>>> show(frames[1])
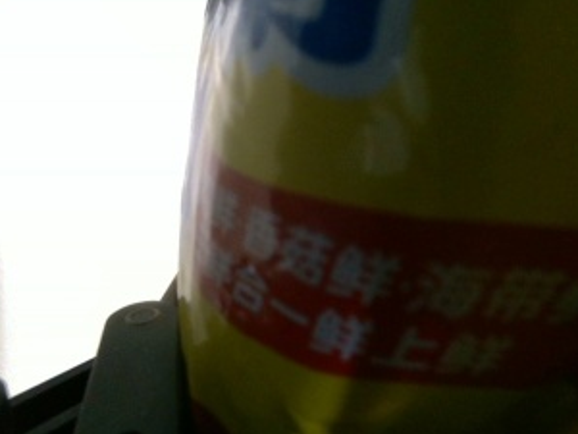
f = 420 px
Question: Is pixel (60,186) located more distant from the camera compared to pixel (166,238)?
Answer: no

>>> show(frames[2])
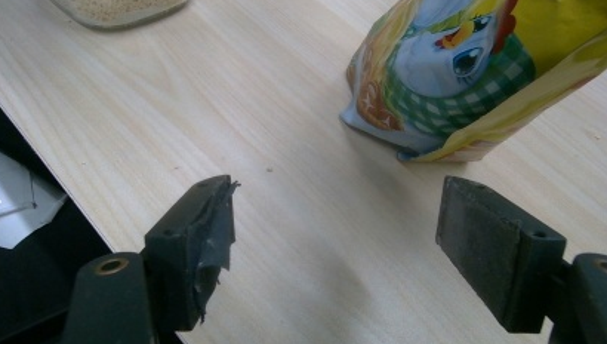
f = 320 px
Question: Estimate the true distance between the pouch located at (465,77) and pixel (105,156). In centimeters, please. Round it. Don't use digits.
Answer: fourteen centimetres

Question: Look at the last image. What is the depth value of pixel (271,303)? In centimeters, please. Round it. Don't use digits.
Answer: twelve centimetres

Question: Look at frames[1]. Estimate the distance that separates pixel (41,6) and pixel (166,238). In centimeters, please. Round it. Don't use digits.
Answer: twelve centimetres

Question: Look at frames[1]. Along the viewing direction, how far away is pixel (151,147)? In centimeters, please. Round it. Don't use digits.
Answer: twenty-three centimetres

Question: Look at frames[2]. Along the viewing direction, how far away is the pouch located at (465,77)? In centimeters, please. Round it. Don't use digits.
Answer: ten centimetres

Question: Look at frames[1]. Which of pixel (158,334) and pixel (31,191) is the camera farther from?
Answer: pixel (31,191)

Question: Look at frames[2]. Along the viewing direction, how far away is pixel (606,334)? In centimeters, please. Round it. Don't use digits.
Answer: five centimetres

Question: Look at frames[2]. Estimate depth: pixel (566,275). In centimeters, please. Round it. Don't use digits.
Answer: seven centimetres

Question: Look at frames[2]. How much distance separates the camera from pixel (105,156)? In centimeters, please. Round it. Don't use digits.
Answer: fourteen centimetres

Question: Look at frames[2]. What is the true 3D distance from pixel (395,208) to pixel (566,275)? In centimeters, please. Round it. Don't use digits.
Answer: nine centimetres

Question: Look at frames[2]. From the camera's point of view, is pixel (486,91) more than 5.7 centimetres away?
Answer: yes

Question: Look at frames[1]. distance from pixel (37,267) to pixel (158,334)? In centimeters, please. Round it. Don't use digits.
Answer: twelve centimetres

